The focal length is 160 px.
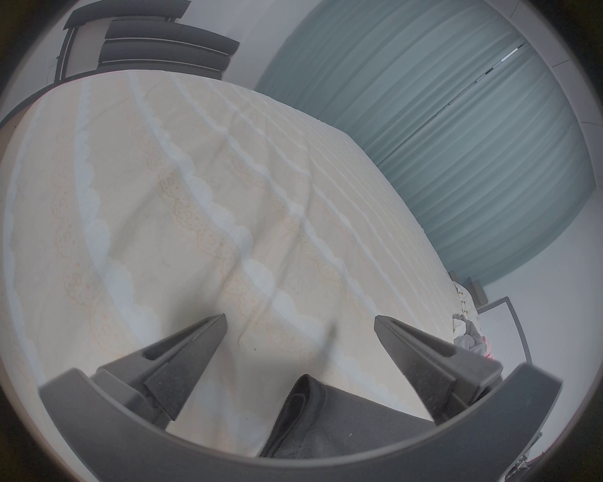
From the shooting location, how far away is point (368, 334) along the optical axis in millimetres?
145

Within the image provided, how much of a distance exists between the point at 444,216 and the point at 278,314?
1.669 metres

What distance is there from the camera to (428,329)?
251mm

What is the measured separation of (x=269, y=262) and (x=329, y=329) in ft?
0.238

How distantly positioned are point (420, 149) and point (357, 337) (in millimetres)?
1535

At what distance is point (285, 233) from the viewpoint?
0.460ft

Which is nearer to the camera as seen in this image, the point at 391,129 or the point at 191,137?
the point at 191,137

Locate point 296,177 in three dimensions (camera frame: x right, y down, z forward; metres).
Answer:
(-0.006, -0.082, 0.201)

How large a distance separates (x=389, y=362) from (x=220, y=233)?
0.696 feet

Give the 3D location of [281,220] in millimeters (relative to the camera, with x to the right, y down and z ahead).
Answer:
(-17, -19, 144)

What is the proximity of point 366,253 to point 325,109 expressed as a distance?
1.632 metres

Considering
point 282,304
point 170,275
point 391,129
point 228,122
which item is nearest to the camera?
point 170,275

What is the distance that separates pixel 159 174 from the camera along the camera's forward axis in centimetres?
8.6

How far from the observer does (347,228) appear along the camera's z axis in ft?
0.731

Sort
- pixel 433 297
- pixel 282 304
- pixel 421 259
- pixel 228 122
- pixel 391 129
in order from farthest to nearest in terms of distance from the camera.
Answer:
pixel 391 129 > pixel 421 259 > pixel 433 297 > pixel 228 122 > pixel 282 304

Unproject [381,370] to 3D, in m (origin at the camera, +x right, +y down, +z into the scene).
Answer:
(0.082, 0.133, 0.129)

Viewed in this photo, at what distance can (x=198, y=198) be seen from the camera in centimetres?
10.2

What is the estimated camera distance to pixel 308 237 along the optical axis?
0.158 m

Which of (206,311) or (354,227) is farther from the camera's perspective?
(354,227)

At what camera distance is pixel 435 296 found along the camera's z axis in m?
0.397

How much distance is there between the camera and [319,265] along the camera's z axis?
5.91 inches

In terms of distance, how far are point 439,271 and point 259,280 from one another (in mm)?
1008
